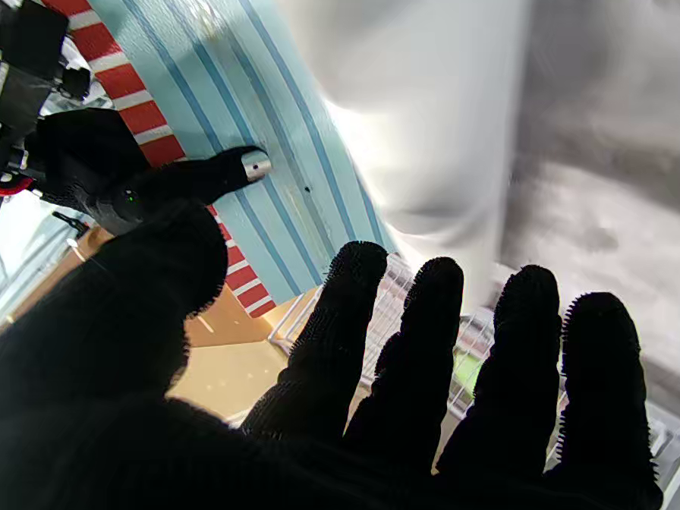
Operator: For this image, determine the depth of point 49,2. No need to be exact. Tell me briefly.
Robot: Looking through the camera, point 49,2 is about 0.19 m away.
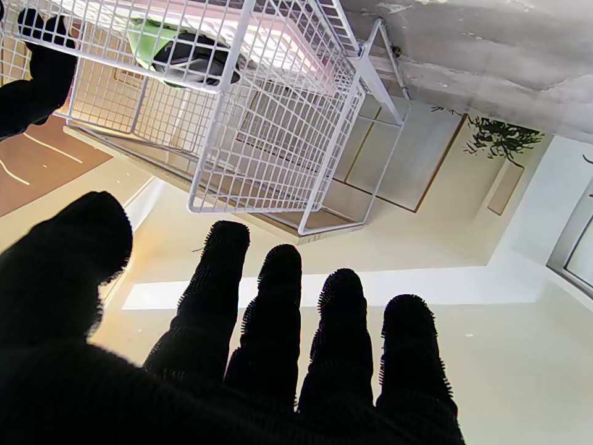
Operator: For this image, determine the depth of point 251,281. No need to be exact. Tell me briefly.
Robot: Looking through the camera, point 251,281 is about 0.59 m away.
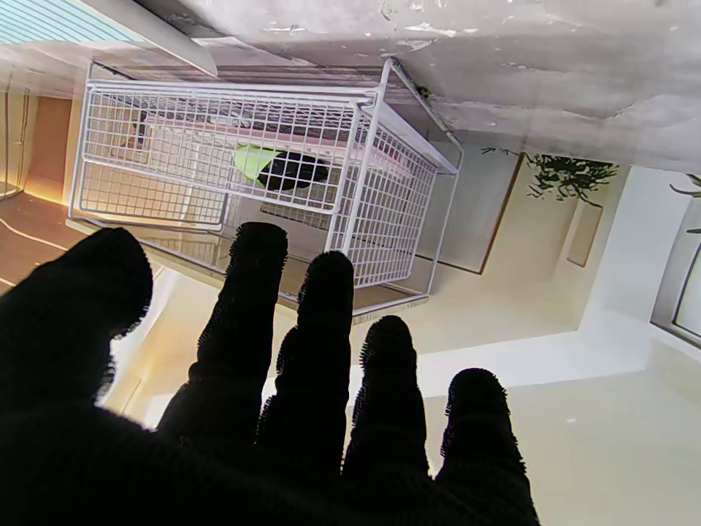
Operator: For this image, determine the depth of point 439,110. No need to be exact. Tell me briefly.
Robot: Looking through the camera, point 439,110 is about 0.35 m away.
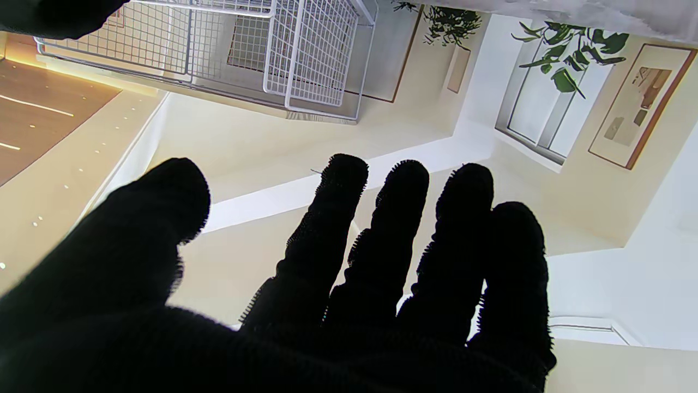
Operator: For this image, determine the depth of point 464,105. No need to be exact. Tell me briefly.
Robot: Looking through the camera, point 464,105 is about 0.47 m away.
